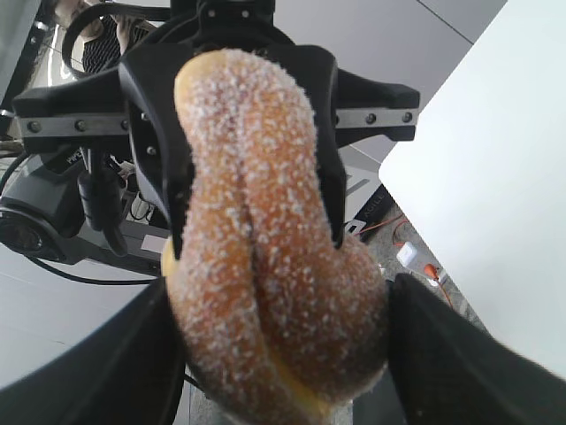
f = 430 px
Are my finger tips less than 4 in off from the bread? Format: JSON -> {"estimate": true}
